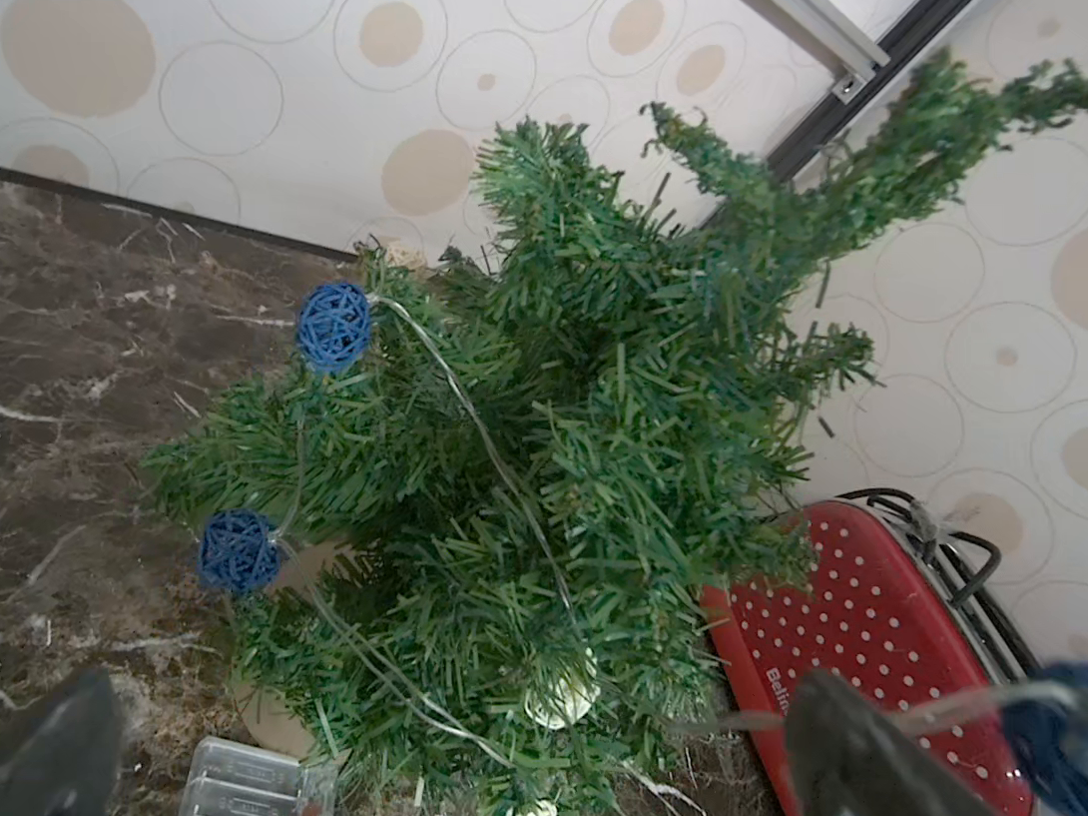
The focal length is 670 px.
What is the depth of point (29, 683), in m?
0.334
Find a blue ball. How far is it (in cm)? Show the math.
Position in the image: (336, 322)
Edges: (333, 283), (333, 373)
Size in the image = 373 - 283 = 90 px
Real size: about 2.8 cm
Distance from the camera = focal length * real size / size in the image = 670 * 2.8 / 90 = 20.8 cm
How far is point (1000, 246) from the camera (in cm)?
68.4
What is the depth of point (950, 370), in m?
0.702
